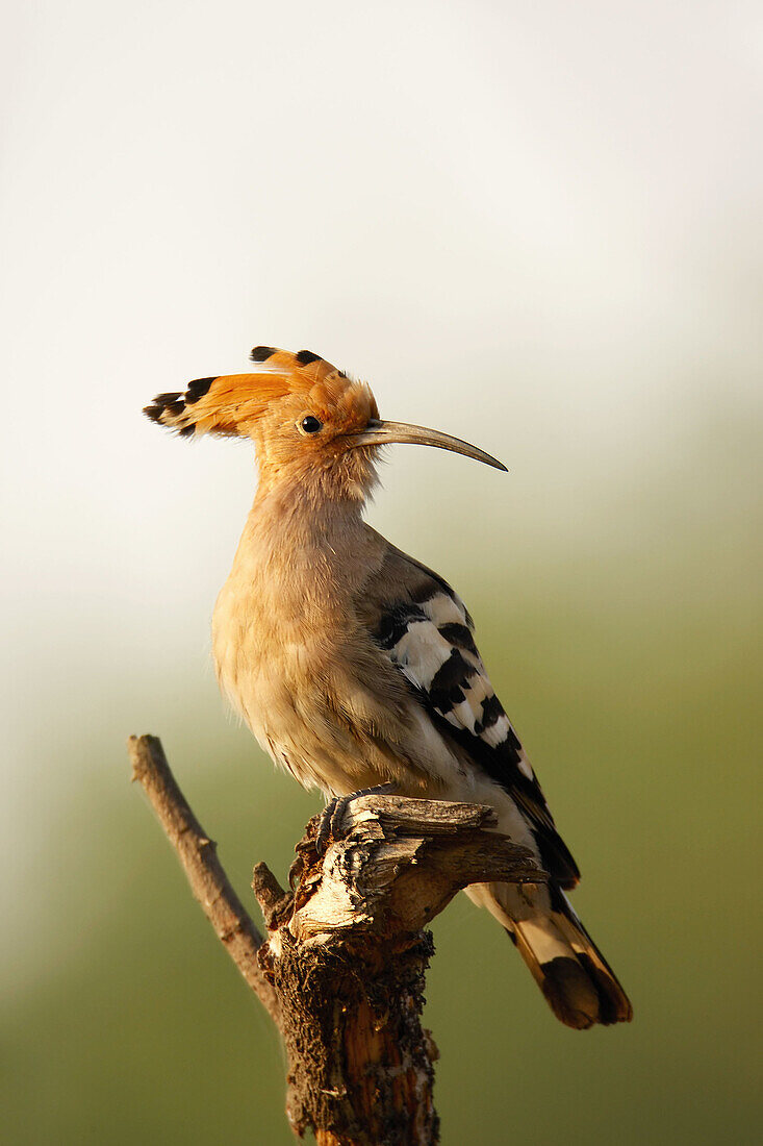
true length of the hoopoe at x=374, y=649	10.6 inches.
viewer distance to the hoopoe at x=374, y=649	21.2 inches.
